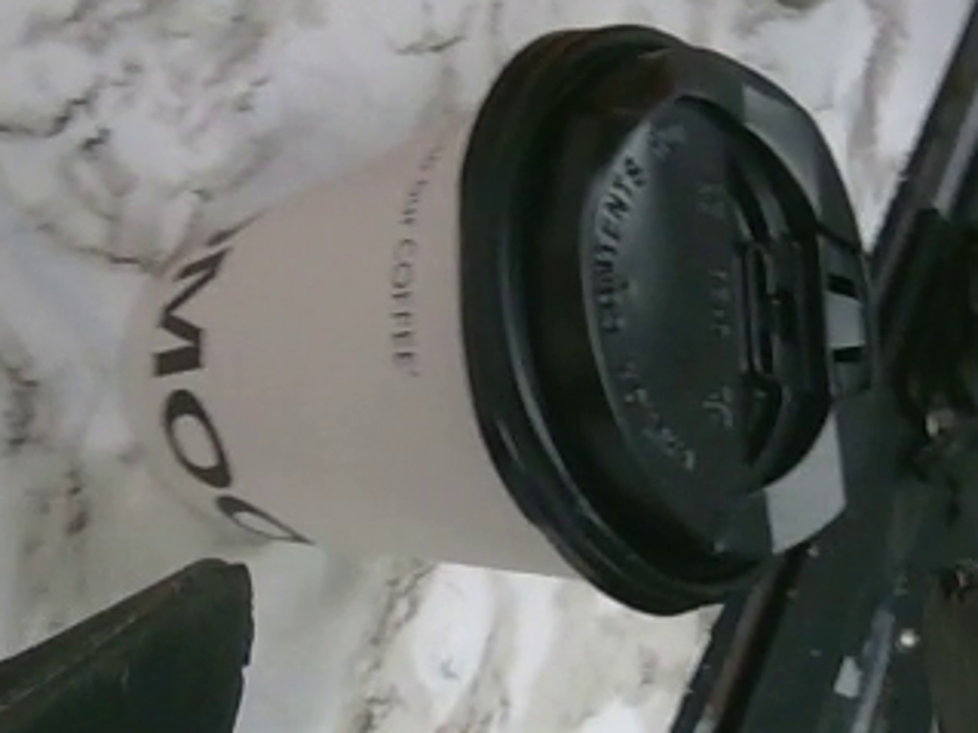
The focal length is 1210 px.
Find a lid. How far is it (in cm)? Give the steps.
Position in the image: (663, 256)
Edges: (668, 38), (668, 611)
Apparent span = 611 - 38 = 573 px
Physical span ~ 8.4 cm
Distance = focal length * physical span / apparent span = 1210 * 8.4 / 573 = 17.7 cm
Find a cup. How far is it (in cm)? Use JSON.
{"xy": [559, 341], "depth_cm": 15.6}
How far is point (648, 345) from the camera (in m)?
0.165
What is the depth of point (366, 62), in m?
0.286
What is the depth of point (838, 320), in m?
0.201
